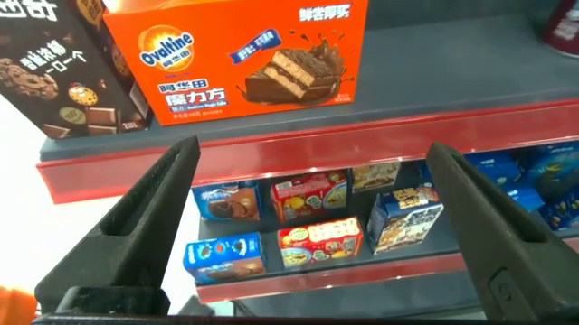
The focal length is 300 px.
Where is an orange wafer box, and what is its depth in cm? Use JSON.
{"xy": [230, 58], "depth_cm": 21.3}
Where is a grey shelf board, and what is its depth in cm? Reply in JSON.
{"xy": [445, 67], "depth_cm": 29.6}
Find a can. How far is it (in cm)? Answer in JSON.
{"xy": [562, 32], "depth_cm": 29.3}
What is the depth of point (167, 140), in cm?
25.0
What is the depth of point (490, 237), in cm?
8.5
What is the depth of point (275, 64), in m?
0.221
